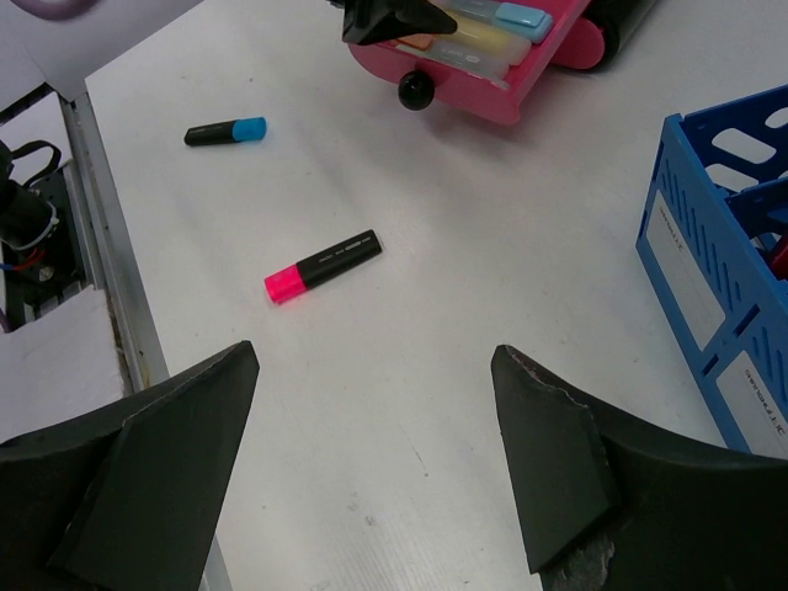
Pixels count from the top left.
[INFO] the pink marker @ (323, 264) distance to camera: 0.410m
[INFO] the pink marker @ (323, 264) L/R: left
